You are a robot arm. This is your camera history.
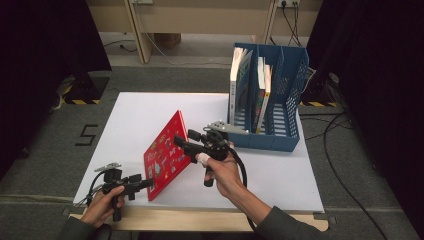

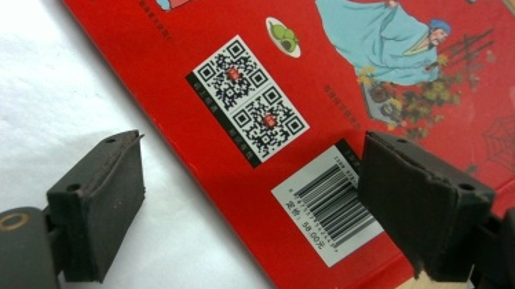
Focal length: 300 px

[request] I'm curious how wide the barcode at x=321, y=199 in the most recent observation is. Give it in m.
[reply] 0.017 meters.
